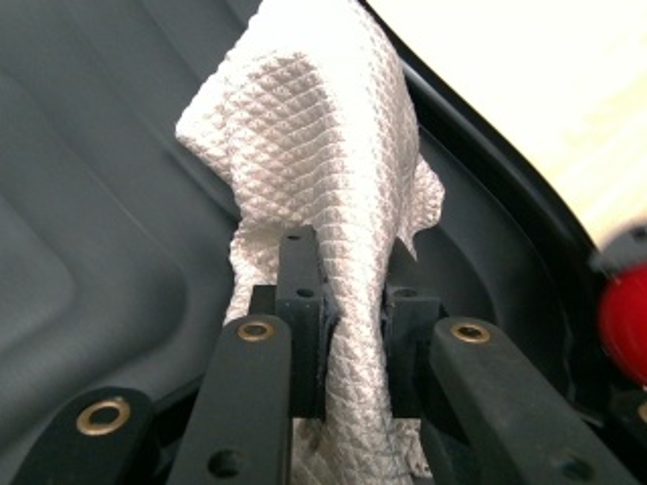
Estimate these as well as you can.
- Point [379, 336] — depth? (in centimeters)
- 8.5 centimeters or so.
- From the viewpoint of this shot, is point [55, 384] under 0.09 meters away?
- No.
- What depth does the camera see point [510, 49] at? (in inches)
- About 12.4 inches.
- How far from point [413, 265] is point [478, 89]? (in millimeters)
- Best guess: 249 millimeters.
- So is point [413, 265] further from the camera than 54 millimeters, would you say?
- Yes.
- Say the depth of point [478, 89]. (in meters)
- Around 0.301 meters.
